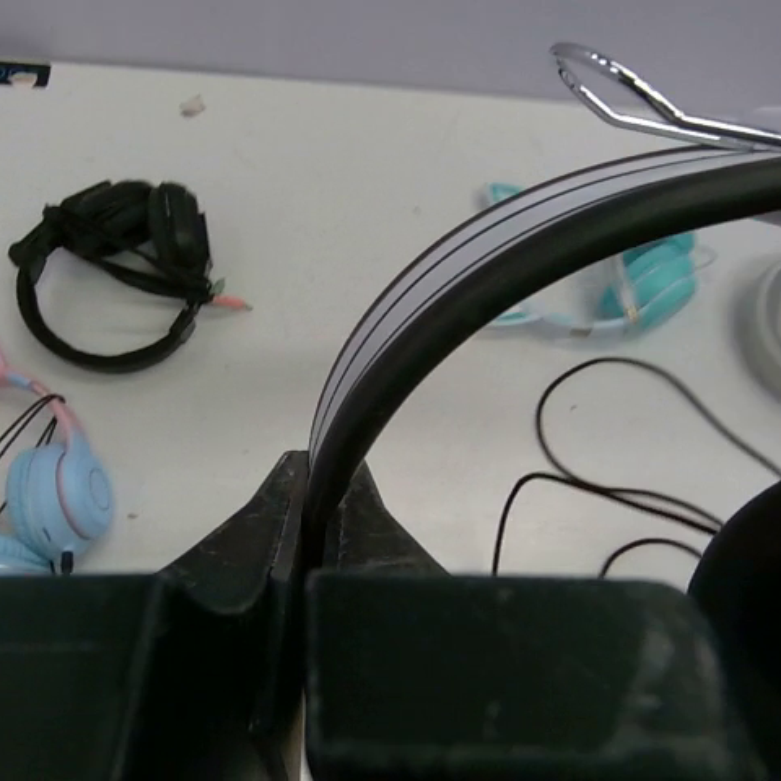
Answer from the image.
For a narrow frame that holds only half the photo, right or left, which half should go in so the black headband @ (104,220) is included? Left.
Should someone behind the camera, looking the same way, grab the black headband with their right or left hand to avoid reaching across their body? Left.
